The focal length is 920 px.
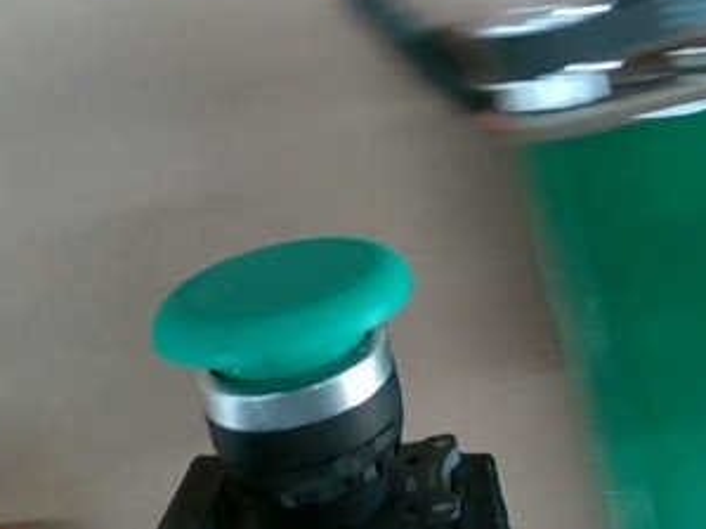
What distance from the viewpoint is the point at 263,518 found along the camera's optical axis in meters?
0.141

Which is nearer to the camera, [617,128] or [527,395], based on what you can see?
[617,128]

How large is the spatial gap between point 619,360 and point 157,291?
0.488 feet

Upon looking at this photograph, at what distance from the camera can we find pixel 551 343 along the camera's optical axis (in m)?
0.297

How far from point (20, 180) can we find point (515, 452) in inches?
7.22

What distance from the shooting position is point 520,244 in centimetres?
28.3

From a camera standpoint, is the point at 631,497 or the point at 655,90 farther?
the point at 631,497

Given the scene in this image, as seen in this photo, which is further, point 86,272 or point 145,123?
point 86,272

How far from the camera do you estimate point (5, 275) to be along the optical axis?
299mm

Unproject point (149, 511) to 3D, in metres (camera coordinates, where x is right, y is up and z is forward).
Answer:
(-0.070, -0.085, 0.335)

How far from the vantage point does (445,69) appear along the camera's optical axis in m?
0.261

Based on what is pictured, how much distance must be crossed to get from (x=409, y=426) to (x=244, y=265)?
0.178 m

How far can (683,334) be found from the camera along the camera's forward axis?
0.217 m

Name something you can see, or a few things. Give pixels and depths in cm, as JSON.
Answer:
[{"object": "green-capped button", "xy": [284, 305], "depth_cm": 13.0}]

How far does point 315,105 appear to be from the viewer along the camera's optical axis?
0.269m

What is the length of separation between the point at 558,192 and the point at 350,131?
84 millimetres

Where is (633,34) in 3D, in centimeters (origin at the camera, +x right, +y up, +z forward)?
(6.2, 5.0, 19.4)

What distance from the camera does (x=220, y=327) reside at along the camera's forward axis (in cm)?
12.8
